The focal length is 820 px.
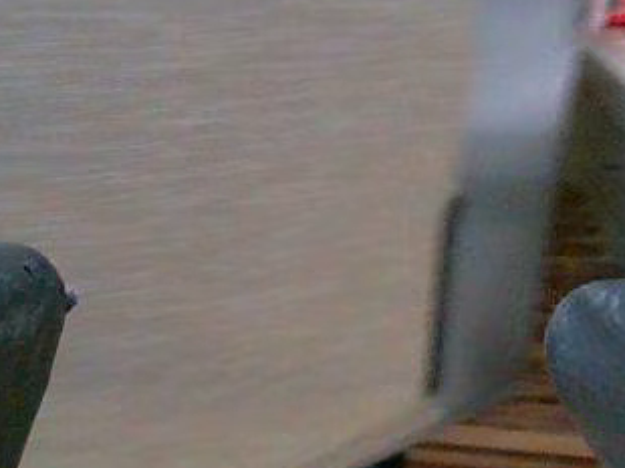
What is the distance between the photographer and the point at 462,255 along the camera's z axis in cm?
39.9

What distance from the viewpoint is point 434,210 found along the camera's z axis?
0.374 metres

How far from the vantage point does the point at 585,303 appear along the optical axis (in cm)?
9.9

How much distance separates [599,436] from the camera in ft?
0.315

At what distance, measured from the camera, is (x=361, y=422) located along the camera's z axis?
1.300 feet

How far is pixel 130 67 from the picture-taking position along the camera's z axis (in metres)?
0.260

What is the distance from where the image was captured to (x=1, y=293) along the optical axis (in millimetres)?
83

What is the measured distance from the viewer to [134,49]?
259mm
